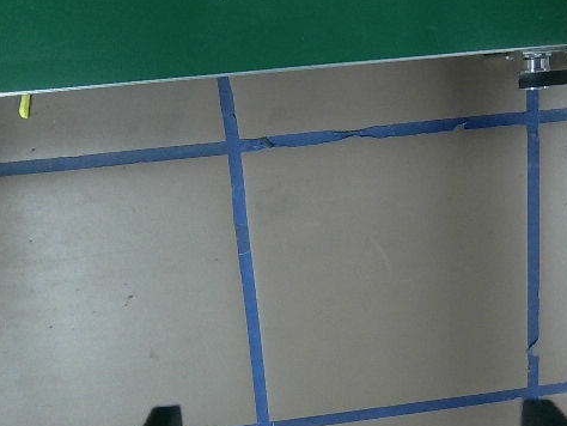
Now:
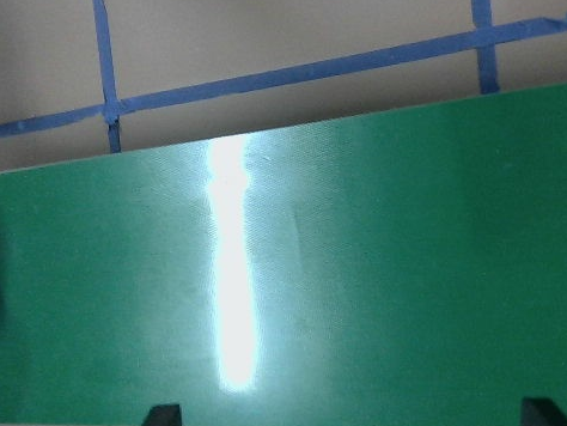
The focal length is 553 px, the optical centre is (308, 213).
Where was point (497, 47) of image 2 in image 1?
out of view
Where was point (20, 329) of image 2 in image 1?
out of view
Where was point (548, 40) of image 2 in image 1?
out of view
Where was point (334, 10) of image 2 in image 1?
out of view
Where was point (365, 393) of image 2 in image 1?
[93, 53]
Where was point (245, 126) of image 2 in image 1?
out of view
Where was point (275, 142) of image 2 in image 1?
out of view
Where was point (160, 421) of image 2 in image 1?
on the gripper
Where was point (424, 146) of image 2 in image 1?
out of view
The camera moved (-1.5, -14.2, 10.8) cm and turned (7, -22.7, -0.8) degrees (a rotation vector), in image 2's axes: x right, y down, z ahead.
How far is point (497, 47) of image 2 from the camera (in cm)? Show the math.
Same point in image 1: out of view, so can't triangulate
Estimated depth ~ 30.1 cm
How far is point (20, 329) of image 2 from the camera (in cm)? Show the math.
Same point in image 1: out of view, so can't triangulate
Estimated depth ~ 32.6 cm
